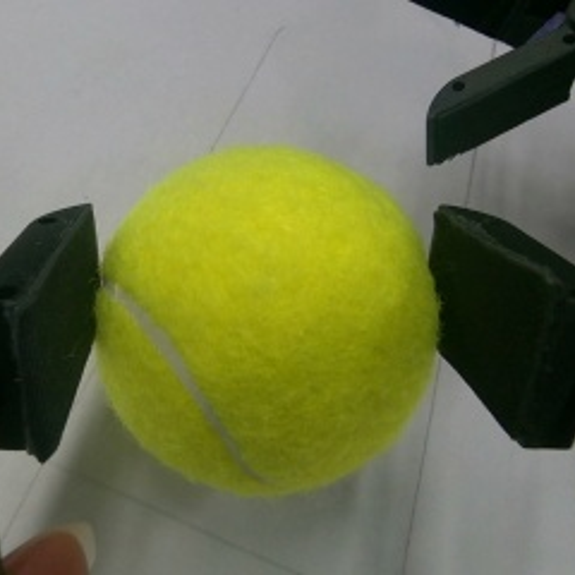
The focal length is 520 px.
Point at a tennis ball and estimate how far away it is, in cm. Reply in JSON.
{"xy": [267, 303], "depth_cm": 6.7}
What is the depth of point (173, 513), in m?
0.123
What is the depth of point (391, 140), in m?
0.203
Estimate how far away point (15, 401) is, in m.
0.076
